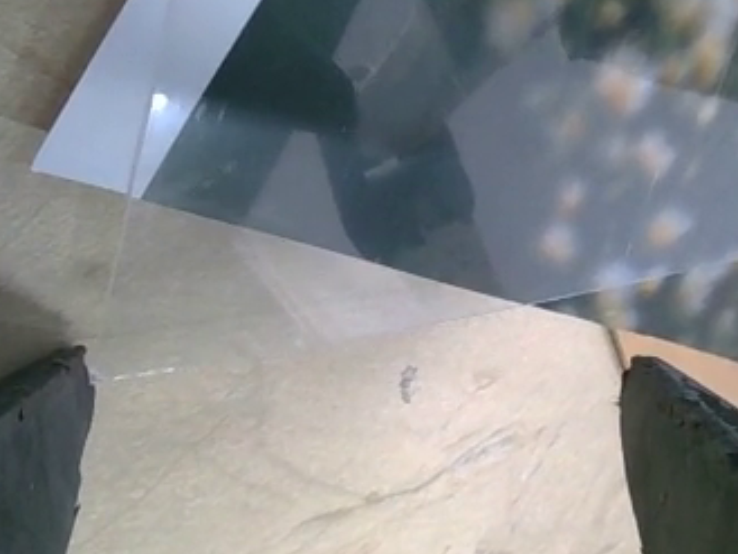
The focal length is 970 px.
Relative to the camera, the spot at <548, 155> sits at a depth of 0.19 metres.
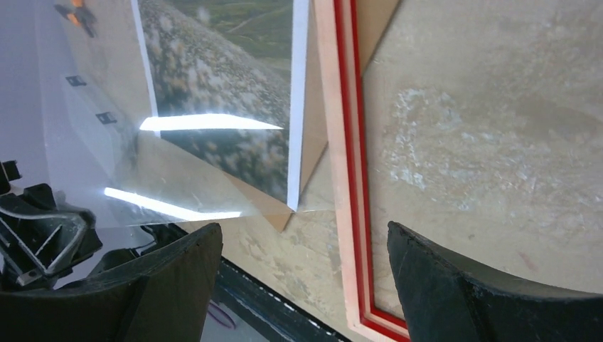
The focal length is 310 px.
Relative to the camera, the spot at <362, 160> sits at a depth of 0.25 metres.
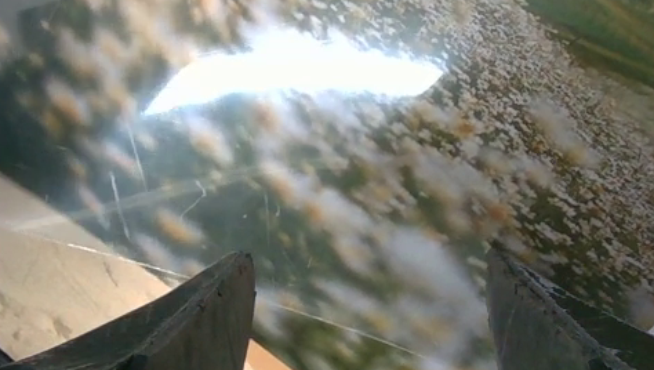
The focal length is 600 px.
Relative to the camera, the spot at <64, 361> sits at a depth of 0.08 metres.
